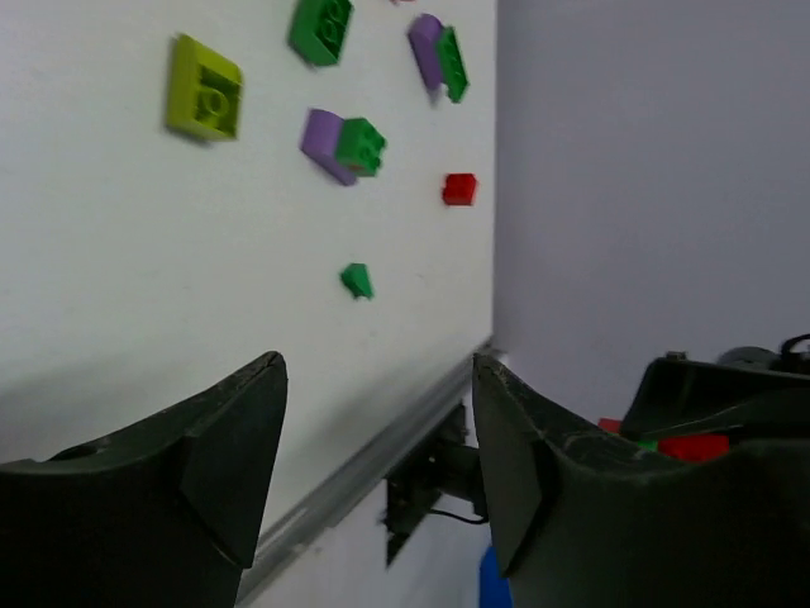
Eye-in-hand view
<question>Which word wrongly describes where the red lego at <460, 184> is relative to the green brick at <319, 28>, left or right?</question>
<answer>left</answer>
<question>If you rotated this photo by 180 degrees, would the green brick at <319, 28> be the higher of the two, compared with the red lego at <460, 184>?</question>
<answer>no</answer>
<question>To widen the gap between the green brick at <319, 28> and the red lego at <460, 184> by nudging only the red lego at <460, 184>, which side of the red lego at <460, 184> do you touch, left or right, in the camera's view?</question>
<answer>left</answer>
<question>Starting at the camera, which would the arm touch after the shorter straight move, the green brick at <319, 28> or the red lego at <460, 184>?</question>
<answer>the green brick</answer>
